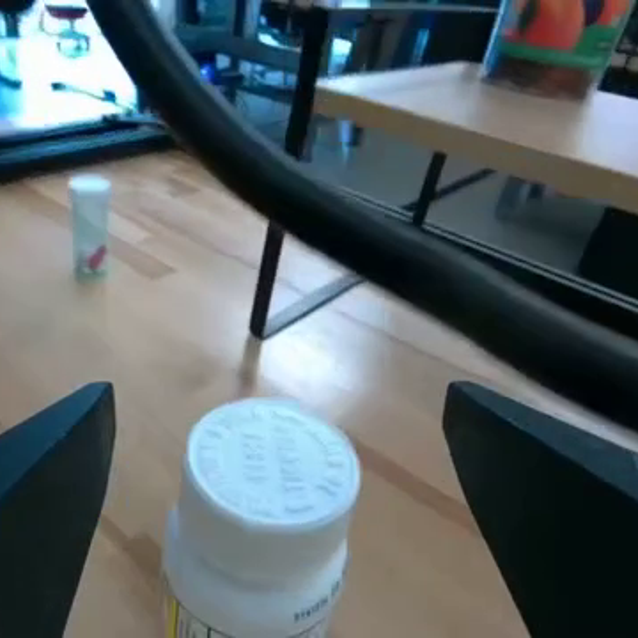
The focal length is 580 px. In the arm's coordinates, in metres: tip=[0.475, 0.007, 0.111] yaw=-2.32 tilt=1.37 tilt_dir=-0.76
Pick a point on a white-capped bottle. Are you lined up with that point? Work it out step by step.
White-capped bottle: pixel (257, 502)
Going straight down, the gripper lands at: (277, 512)
Offset right in the image ≈ -0.004 m
Offset up in the image ≈ 0.002 m
Image right, in the arm's axes = (cos(yaw), sin(yaw)) = (cos(-2.32), sin(-2.32)) = (-0.681, -0.732)
Image up, in the arm's axes = (-sin(yaw), cos(yaw)) = (0.732, -0.681)
Move = offset right × image right + offset up × image up = -0.004 × (-0.681, -0.732) + 0.002 × (0.732, -0.681) = (0.004, 0.002) m
New position = tip + move = (0.475, 0.007) + (0.004, 0.002) = (0.479, 0.009) m
Length of the move = √(0.004² + 0.002²) = 0.004 m
Lined up (within 0.02 m)? 0.004 < 0.02, so yes
